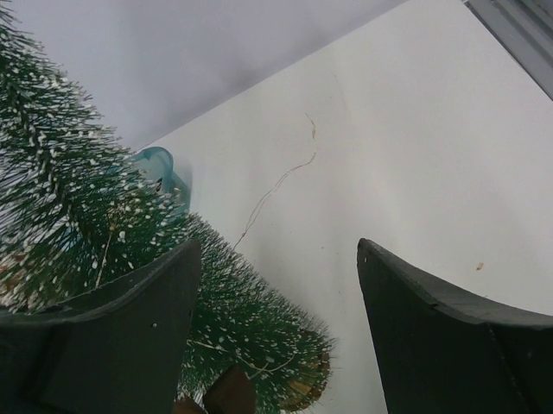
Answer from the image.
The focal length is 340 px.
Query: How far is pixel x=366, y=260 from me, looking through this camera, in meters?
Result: Its depth is about 0.134 m.
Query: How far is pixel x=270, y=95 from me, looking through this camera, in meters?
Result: Its depth is about 0.643 m.
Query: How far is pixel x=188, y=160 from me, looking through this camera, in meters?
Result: Its depth is about 0.675 m.
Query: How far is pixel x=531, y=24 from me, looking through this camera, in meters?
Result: Its depth is about 0.467 m.
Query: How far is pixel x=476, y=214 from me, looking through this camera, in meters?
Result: Its depth is about 0.369 m.
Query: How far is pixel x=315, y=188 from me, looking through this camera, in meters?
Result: Its depth is about 0.493 m.
